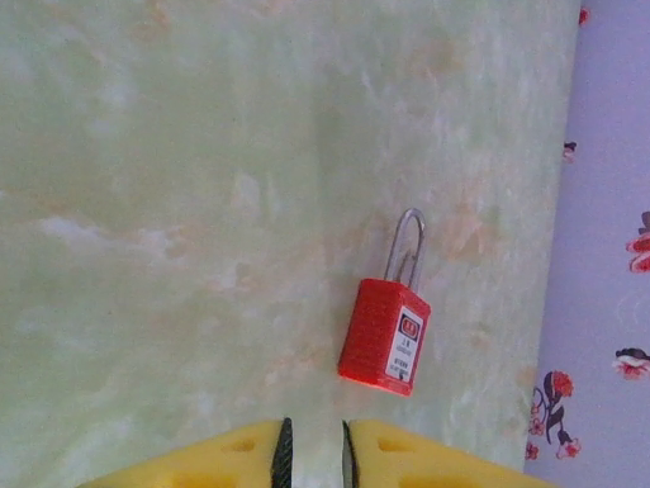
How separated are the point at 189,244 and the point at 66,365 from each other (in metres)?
0.046

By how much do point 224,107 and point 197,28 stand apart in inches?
0.89

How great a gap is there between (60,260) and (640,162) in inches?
25.92

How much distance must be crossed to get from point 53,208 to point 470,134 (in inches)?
10.88

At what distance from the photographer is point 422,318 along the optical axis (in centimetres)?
23.5

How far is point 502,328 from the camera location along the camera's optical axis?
43.6cm

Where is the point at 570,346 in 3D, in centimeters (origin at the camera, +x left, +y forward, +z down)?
(-30.1, 61.2, 12.6)

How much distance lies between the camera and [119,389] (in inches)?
5.00

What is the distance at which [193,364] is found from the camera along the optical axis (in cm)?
14.7

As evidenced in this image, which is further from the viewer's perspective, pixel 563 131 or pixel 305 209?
pixel 563 131

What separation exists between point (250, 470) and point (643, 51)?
715 mm

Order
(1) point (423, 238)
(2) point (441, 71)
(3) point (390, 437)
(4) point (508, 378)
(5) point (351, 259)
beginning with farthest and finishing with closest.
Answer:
(4) point (508, 378), (2) point (441, 71), (1) point (423, 238), (5) point (351, 259), (3) point (390, 437)

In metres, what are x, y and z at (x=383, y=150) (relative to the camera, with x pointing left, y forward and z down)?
(-0.027, 0.232, -0.043)

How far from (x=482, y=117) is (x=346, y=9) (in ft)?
0.581

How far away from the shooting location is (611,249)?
60.3cm

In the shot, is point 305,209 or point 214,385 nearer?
point 214,385

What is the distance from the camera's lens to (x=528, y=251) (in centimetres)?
49.6

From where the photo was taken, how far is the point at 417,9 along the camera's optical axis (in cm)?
24.9

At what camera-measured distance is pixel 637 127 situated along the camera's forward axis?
602 millimetres

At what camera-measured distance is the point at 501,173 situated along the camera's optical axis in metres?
0.390

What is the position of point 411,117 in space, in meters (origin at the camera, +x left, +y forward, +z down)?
(-0.043, 0.254, -0.064)

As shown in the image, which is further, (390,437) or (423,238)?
(423,238)

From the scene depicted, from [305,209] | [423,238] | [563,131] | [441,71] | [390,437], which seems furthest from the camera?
[563,131]
